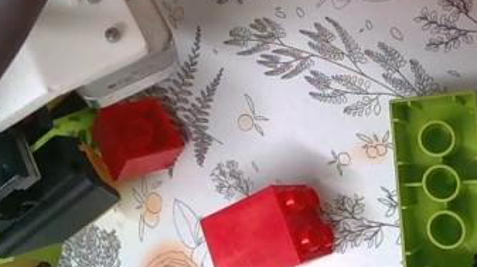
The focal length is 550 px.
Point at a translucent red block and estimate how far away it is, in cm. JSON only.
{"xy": [268, 239], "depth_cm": 21.4}
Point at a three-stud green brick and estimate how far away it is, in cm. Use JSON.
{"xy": [436, 181], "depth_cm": 20.0}
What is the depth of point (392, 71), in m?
0.233
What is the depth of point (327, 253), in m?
0.228
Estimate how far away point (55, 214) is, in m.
0.231
